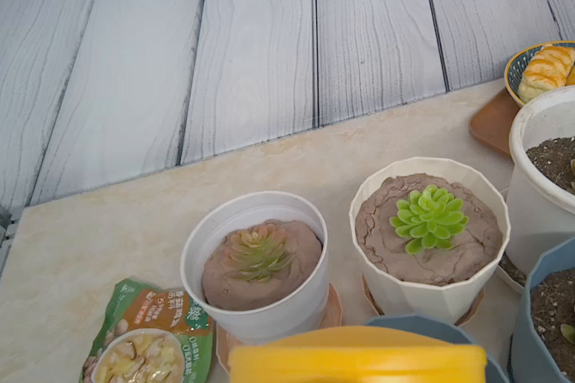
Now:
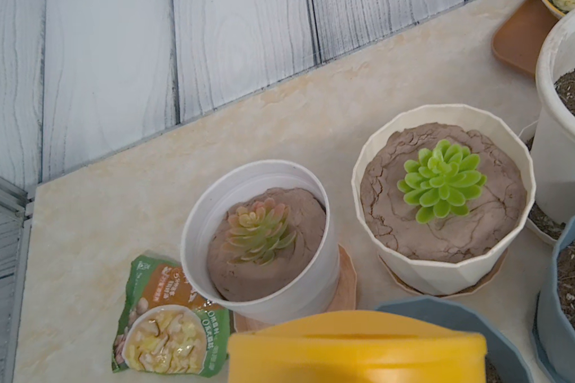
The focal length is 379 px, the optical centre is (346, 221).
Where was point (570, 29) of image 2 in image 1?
[536, 109]
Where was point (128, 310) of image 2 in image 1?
[105, 331]
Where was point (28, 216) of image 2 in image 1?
[8, 236]
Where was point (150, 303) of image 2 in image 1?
[130, 325]
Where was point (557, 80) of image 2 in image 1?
[526, 150]
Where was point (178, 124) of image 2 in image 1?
[178, 165]
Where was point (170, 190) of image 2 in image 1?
[163, 221]
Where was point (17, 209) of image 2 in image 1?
out of view
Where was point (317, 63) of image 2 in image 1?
[315, 126]
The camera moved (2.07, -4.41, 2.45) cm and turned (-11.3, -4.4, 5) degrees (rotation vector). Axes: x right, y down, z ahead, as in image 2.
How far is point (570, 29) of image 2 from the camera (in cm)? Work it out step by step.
Same point in image 1: (536, 109)
Lens distortion: small, but non-square pixels can throw off triangulation
Depth by eye ≈ 30.6 cm
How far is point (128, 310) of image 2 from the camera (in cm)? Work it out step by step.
Same point in image 1: (105, 331)
Lens distortion: small, but non-square pixels can throw off triangulation
Depth by eye ≈ 42.6 cm
